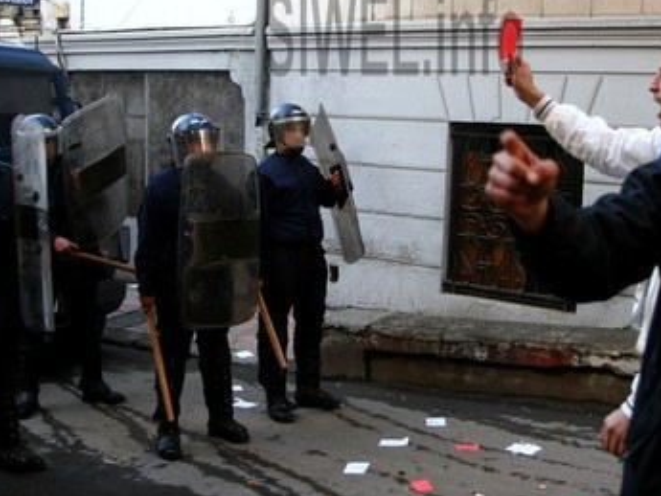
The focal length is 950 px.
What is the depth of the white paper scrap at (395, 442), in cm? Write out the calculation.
Edges: (378, 444), (410, 441)
Real size ≈ 19.2 cm
Apparent size = √((410 − 378)² + (444 − 441)²) = 32 px
Depth = focal length × real size / apparent size = 950 × 19.2 / 32 = 570.0 cm
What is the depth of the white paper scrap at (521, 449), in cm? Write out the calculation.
Edges: (506, 446), (540, 451)
Real size ≈ 19.9 cm
Apparent size = √((540 − 506)² + (451 − 446)²) = 34 px
Depth = focal length × real size / apparent size = 950 × 19.9 / 34 = 556.0 cm
